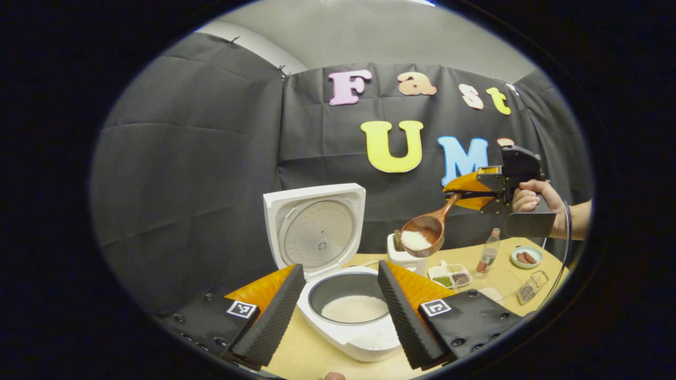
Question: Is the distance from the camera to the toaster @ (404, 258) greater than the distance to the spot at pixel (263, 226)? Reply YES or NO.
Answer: NO.

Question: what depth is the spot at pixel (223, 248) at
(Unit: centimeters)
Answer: Estimated at 58.0 cm.

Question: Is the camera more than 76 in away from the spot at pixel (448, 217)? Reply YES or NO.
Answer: NO.

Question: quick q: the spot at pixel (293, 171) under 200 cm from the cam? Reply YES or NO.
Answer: YES.

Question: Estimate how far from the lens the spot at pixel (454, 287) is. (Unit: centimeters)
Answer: Maybe 40.8 cm.

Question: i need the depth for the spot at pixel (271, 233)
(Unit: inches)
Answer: 10.9 in or so.

